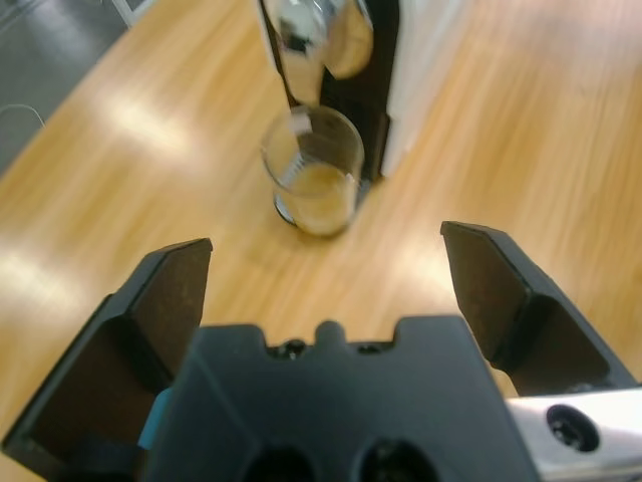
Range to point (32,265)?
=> approximately 31.5 cm
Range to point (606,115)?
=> approximately 33.2 cm
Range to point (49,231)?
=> approximately 32.5 cm
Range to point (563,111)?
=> approximately 33.6 cm
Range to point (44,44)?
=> approximately 146.9 cm
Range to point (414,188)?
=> approximately 31.9 cm
